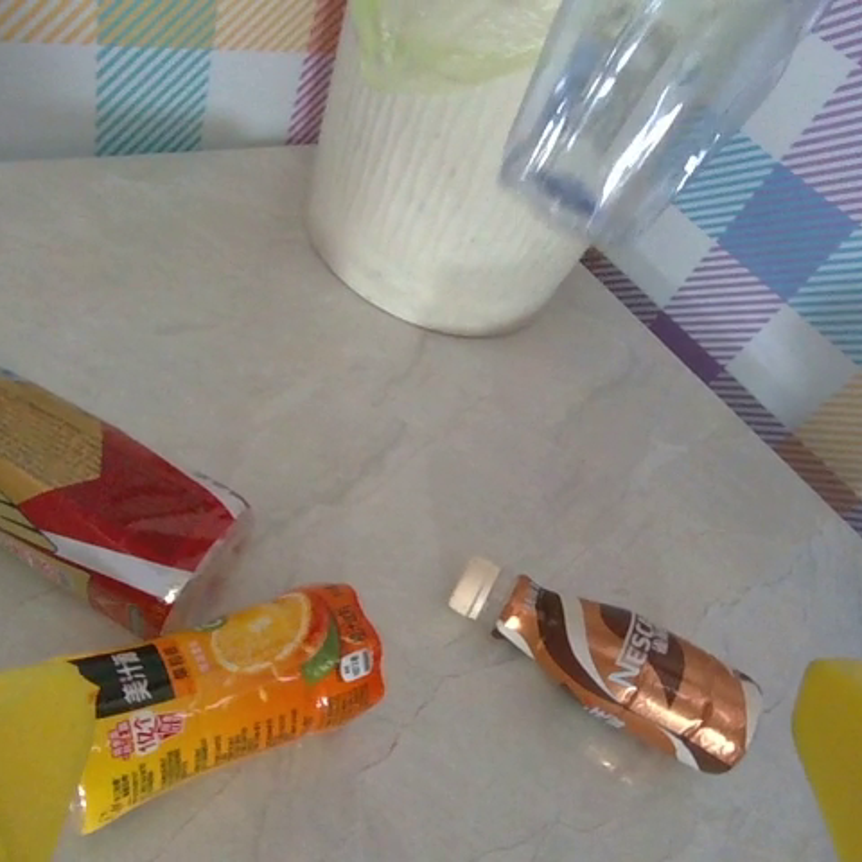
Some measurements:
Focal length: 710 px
If this photo were mirrored left-to-right, would the brown bottle at pixel column 625, row 674 appear on the right or left of the orange-label bottle at pixel column 221, row 690? left
If the brown bottle at pixel column 625, row 674 were pushed directly toward the centre of the photo, which way would it move in the image, right or left? left
If x runs from the photo's left edge rightward, is the orange-label bottle at pixel column 221, row 690's x minus the red-label bottle at pixel column 70, row 494's x negative? no
Hooking the red-label bottle at pixel column 70, row 494 and towing it leftward across the picture would take it which way, toward the centre or away from the centre? away from the centre
